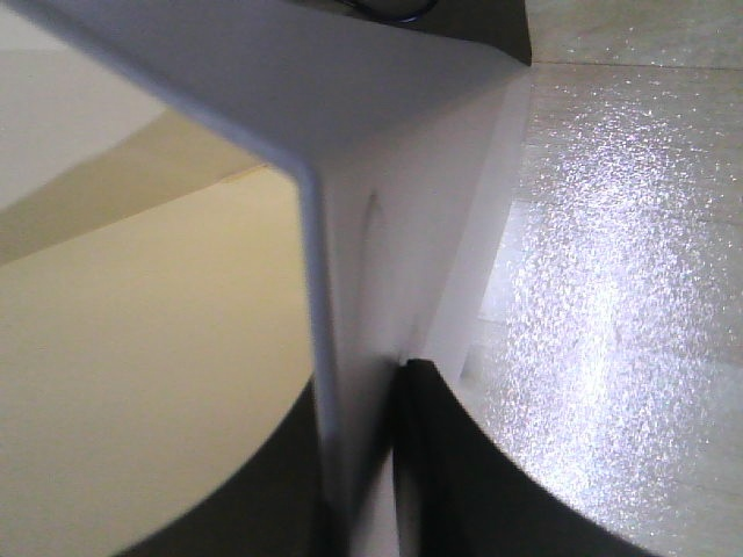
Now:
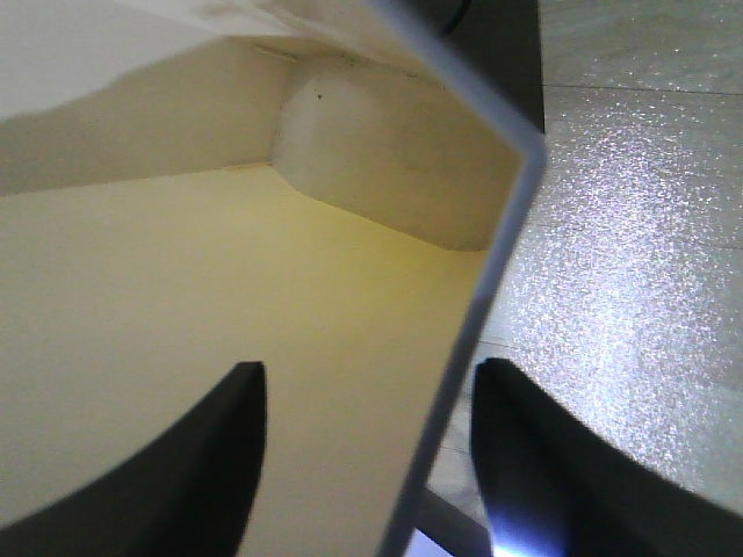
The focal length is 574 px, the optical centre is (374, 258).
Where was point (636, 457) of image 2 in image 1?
[614, 429]
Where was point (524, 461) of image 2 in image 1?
on the gripper
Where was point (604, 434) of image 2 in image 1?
[582, 408]
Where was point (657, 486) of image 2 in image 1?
on the gripper
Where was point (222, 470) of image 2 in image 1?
on the gripper
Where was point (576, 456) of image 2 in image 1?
on the gripper
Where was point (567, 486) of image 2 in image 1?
on the gripper
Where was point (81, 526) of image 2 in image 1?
on the gripper
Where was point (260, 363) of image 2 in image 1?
on the gripper
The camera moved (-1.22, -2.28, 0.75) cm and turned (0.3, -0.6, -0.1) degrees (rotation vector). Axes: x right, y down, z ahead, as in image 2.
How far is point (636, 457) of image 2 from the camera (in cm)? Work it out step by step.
Match in image 1: (614, 429)
Lens distortion: small
Without the rotation = (614, 429) rotated by (-0.3, 0.6, 0.1) degrees = (621, 433)
Parallax in y = 433 − 457 = -24 px
Pixels from centre = 433 − 258 = 175 px
Depth = (focal length × move down − pixels from centre × move ahead) / parallax = (574 × (-2.28) − 175 × 0.75) / (-24) = (-1308.72 − 131.25) / (-24) = -1439.97 / (-24) = 60.0 cm
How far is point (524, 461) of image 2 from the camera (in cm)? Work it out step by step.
Match in image 1: it moves with the camera, so can't triangulate
Depth ≈ 9.4 cm
